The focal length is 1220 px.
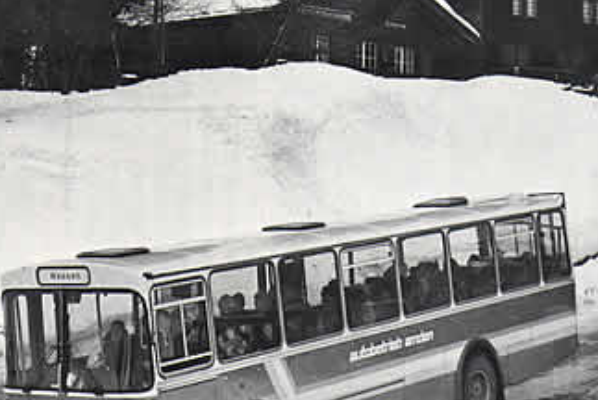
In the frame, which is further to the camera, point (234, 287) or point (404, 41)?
point (404, 41)

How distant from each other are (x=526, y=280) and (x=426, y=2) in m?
32.6

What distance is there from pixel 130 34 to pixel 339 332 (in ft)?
101

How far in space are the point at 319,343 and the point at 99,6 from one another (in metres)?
21.1

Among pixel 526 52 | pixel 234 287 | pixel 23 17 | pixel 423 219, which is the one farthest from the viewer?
pixel 526 52

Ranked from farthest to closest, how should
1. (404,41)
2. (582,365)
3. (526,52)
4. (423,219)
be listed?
(526,52), (404,41), (582,365), (423,219)

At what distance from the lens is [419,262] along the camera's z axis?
15.7m

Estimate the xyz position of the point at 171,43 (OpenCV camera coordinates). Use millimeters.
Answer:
(-4936, -6045, 46973)

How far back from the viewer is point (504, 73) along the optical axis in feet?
180

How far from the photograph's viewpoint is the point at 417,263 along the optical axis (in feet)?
51.3

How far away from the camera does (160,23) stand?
4288 centimetres

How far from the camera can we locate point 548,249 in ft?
59.3

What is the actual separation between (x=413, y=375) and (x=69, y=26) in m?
19.8

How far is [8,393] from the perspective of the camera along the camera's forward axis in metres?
12.7

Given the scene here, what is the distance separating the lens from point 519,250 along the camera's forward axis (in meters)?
17.4

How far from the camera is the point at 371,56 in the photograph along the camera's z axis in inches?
1945

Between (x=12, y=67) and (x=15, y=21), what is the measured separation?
8.98 meters

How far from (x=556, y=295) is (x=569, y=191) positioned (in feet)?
48.9

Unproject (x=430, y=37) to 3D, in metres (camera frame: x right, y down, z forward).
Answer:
(5.41, -6.68, 50.42)

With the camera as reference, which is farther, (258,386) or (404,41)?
(404,41)

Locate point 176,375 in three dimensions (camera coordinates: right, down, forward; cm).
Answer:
(-124, 177, 1231)

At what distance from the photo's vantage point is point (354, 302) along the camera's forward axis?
14664 millimetres

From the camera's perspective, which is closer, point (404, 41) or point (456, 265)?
point (456, 265)
